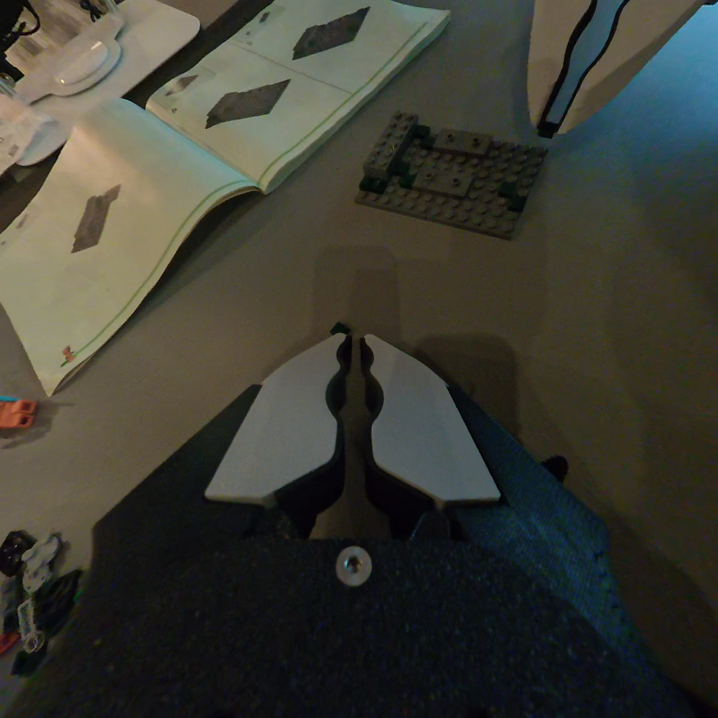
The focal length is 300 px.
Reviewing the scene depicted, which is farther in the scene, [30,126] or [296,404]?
[30,126]

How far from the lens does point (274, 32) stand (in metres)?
0.271

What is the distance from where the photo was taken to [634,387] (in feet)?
0.429

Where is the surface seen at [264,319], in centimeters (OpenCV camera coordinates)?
(-5.6, -2.4, 17.9)

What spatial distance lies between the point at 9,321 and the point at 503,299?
335 millimetres

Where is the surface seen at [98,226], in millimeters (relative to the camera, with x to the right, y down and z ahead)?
(-191, -97, 220)

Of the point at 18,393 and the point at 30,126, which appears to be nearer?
the point at 18,393

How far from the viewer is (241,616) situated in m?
0.043

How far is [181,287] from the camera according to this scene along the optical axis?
19.9 centimetres

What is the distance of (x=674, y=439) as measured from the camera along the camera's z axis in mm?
122

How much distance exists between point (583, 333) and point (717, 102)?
15.9 cm

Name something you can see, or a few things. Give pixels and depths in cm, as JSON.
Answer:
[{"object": "orange brick separator", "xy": [15, 414], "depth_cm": 18.0}, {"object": "open instruction booklet", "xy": [194, 155], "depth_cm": 21.6}, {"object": "grey baseplate", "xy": [450, 217], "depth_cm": 17.3}, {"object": "white tray", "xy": [97, 50], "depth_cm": 30.9}]

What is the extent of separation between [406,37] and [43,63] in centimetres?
40.8

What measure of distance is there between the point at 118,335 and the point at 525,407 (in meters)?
0.243

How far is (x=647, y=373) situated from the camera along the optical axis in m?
0.131

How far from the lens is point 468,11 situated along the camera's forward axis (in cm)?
23.1

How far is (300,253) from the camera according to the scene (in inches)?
7.47

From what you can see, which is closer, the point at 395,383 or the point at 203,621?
the point at 203,621
